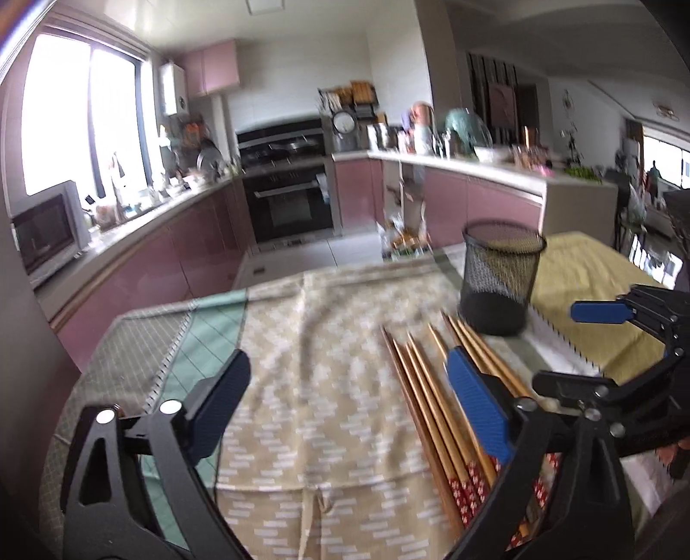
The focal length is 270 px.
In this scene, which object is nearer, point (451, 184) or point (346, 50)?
point (451, 184)

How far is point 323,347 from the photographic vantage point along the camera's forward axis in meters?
0.271

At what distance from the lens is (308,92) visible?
2336 millimetres

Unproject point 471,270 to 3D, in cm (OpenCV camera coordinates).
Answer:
(12.5, -0.9, 24.2)

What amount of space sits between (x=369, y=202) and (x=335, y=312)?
7.738 feet

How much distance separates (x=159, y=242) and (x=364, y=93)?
8.566ft

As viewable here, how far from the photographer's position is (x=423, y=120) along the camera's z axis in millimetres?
1581

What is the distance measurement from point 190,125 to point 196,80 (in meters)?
0.498

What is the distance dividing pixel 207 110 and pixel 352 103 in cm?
159.2

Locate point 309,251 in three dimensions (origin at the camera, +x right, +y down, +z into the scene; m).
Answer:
(-0.321, -0.262, 2.410)

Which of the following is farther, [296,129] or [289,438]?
[296,129]

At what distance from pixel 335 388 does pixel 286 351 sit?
73 mm

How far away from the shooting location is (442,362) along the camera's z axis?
232 millimetres

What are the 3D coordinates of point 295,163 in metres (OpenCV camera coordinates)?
(-0.440, -1.043, 2.191)

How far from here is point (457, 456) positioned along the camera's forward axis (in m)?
0.146

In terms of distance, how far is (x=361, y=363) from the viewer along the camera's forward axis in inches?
9.72

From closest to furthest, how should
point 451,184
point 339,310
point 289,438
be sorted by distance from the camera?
1. point 289,438
2. point 339,310
3. point 451,184

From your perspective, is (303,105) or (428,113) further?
(303,105)

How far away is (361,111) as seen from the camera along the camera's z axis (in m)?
2.497

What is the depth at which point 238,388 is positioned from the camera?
95 millimetres

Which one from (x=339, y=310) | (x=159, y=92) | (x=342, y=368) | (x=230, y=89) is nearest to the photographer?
(x=342, y=368)

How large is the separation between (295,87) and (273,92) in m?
0.234

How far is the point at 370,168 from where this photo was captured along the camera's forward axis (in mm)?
2340
